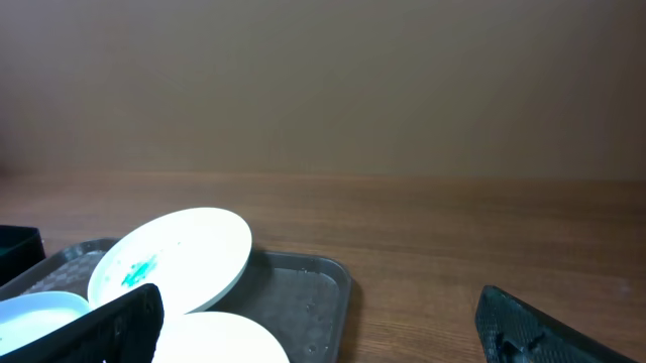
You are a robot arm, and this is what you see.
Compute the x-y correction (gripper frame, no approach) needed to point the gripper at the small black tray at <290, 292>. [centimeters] 3.4 cm to the left, 18.9 cm down
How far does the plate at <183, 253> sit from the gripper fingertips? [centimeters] 37.1 cm
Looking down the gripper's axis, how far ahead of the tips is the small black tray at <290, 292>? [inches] 8.0 in
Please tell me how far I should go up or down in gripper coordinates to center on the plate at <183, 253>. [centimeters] 18.7 cm down
